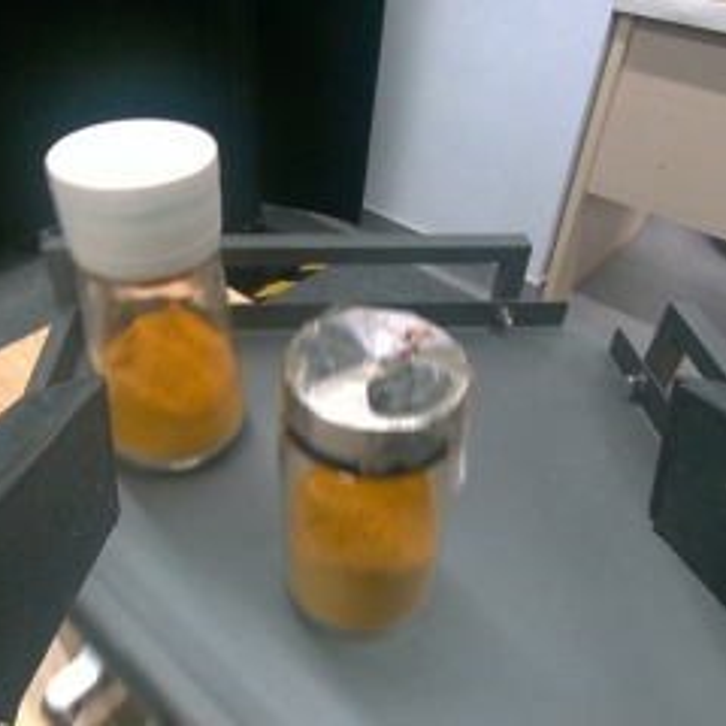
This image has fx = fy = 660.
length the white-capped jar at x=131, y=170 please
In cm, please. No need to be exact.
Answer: 14 cm.
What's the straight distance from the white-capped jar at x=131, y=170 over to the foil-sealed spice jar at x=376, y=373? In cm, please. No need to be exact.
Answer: 10 cm.
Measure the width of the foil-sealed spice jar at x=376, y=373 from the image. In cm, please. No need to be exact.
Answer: 5 cm.
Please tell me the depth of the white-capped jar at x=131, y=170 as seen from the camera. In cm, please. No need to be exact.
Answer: 21 cm.
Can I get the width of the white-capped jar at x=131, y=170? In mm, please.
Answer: 54 mm.
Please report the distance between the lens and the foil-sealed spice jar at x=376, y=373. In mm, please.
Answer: 184 mm.
